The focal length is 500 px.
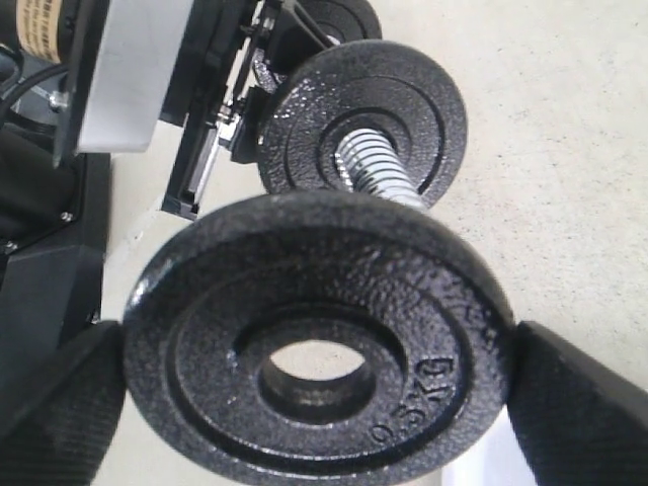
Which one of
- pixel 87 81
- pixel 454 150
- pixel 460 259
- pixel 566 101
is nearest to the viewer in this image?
pixel 460 259

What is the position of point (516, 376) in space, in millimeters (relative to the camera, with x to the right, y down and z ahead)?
(40, 31, 102)

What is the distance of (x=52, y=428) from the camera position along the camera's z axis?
7.8 cm

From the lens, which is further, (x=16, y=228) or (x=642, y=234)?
(x=16, y=228)

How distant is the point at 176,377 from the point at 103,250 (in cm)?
37.5

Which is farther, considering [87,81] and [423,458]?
[87,81]

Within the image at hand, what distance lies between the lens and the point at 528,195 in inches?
11.03

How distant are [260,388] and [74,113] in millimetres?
105

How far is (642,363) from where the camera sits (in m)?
0.226

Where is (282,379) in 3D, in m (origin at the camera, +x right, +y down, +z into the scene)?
(-0.009, 0.034, 0.109)

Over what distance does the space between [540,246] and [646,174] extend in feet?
0.204

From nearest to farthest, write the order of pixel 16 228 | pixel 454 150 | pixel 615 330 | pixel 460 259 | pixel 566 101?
1. pixel 460 259
2. pixel 454 150
3. pixel 615 330
4. pixel 566 101
5. pixel 16 228

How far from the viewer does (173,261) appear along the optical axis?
0.088m

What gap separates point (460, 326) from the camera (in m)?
0.093

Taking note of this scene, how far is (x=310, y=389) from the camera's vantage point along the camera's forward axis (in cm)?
11.0

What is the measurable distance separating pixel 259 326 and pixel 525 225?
220 mm

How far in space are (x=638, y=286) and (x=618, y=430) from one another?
19.5cm

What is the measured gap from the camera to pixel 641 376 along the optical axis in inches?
8.82

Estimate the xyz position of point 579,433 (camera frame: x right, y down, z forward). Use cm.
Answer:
(4.3, 3.5, 8.3)

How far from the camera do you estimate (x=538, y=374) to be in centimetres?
9.5

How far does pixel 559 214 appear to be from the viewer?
0.268m

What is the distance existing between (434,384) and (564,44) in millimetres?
279
